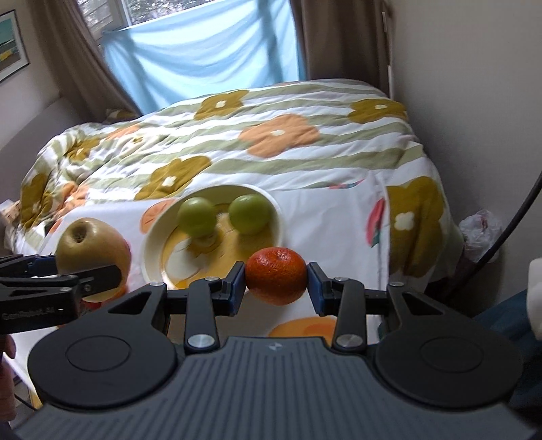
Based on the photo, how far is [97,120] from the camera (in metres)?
1.521

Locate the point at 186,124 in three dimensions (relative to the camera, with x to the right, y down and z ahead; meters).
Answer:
(-0.424, -0.408, 1.130)

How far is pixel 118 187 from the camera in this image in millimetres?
897

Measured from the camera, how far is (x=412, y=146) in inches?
26.20

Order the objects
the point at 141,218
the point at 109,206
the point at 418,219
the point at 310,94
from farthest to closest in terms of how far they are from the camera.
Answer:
1. the point at 310,94
2. the point at 418,219
3. the point at 109,206
4. the point at 141,218

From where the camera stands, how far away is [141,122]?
1219mm

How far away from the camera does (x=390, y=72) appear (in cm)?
114.4

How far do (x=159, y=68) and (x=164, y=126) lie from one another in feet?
2.057

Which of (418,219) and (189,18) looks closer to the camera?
(418,219)

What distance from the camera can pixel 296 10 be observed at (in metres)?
1.075

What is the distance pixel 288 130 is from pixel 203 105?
601mm

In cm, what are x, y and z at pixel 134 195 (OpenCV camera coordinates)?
(-51.0, -4.6, 82.7)

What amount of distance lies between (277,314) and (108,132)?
4.980ft

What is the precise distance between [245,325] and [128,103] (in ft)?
6.115

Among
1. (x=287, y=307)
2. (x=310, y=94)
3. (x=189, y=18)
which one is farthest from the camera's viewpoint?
(x=189, y=18)

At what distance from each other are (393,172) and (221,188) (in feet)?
1.585

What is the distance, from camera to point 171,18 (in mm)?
1163

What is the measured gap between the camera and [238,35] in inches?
50.35

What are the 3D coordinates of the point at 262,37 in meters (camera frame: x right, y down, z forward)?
(-0.072, -1.048, 1.291)

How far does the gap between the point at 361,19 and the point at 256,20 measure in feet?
2.029

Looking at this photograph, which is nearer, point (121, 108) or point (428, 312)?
point (428, 312)

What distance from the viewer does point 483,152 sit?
1.795 feet

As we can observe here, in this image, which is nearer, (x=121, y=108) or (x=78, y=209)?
(x=78, y=209)
